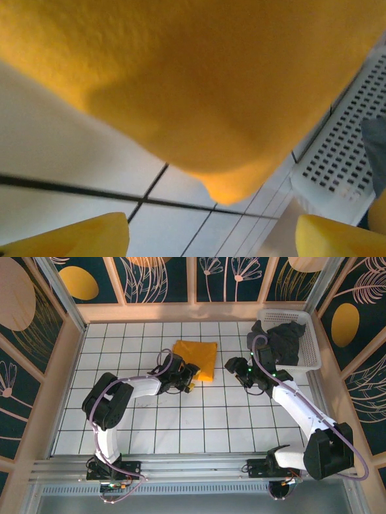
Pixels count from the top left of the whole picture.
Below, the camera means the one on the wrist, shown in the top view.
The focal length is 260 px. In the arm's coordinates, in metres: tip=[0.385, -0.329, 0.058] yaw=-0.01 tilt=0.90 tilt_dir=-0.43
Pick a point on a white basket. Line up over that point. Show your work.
White basket: pixel (340, 157)
Spot straight below the gripper: (134, 162)
Gap right in the picture ≈ 0.262 m
Gap up in the picture ≈ -0.192 m
Picture right, in the arm's axes = (cos(yaw), sin(yaw)) = (cos(-0.01), sin(-0.01)) = (1.000, -0.010)
Picture up, in the arm's axes = (-sin(yaw), cos(yaw)) = (0.010, 1.000)
Move = gap right * picture right + gap up * picture up = 0.262 * (1.000, -0.010) + (-0.192) * (0.010, 1.000) = (0.260, -0.195) m
Target = tip + move = (0.385, -0.329) + (0.260, -0.195) = (0.645, -0.524) m
Distance to move = sqrt(0.260^2 + (-0.195)^2) = 0.325 m
Lined up before moving (within 0.02 m)? 0.325 >= 0.02, so no
